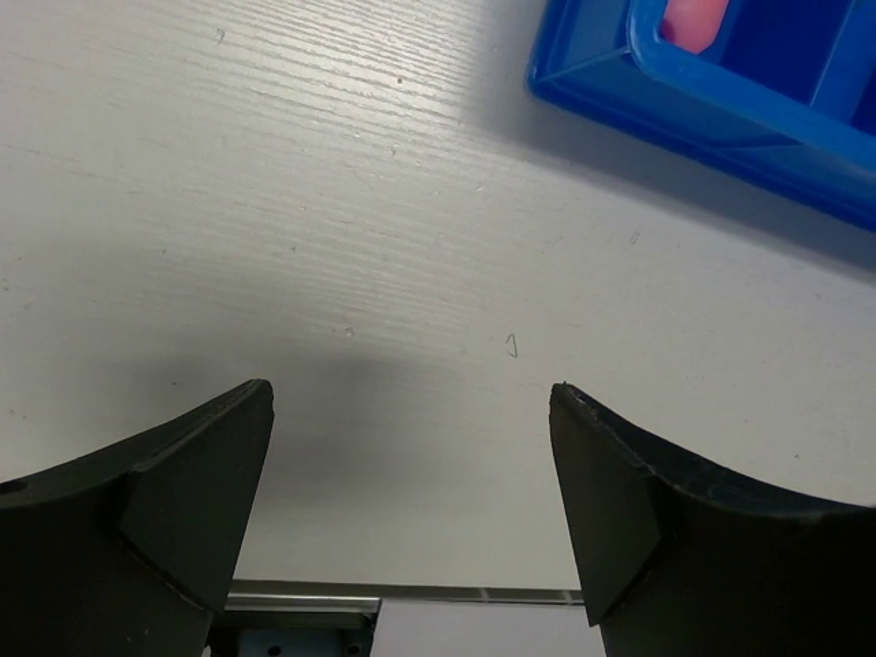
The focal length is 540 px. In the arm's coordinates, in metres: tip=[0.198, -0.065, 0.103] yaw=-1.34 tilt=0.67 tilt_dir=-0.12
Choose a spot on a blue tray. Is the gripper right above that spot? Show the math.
Blue tray: pixel (774, 106)
Where the gripper would land: (360, 318)
Gap right in the picture ~ 0.115 m
Gap up in the picture ~ 0.080 m
Picture right, in the arm's axes = (cos(yaw), sin(yaw)) = (cos(-1.34), sin(-1.34)) = (0.229, -0.973)
Picture up, in the arm's axes = (-sin(yaw), cos(yaw)) = (0.973, 0.229)
Move = gap right * picture right + gap up * picture up = 0.115 * (0.229, -0.973) + 0.080 * (0.973, 0.229) = (0.104, -0.094) m
New position = tip + move = (0.198, -0.065) + (0.104, -0.094) = (0.302, -0.159) m
Length of the move = sqrt(0.104**2 + (-0.094)**2) = 0.140 m
Lined up (within 0.02 m)? 0.140 >= 0.02, so no
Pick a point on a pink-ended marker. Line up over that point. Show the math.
Pink-ended marker: pixel (686, 28)
Where the gripper would land: (360, 318)
Gap right in the picture ~ 0.113 m
Gap up in the picture ~ 0.112 m
Picture right, in the arm's axes = (cos(yaw), sin(yaw)) = (cos(-1.34), sin(-1.34)) = (0.229, -0.973)
Picture up, in the arm's axes = (-sin(yaw), cos(yaw)) = (0.973, 0.229)
Move = gap right * picture right + gap up * picture up = 0.113 * (0.229, -0.973) + 0.112 * (0.973, 0.229) = (0.135, -0.084) m
New position = tip + move = (0.198, -0.065) + (0.135, -0.084) = (0.333, -0.149) m
Length of the move = sqrt(0.135**2 + (-0.084)**2) = 0.159 m
Lined up already (within 0.02 m)? 0.159 >= 0.02, so no
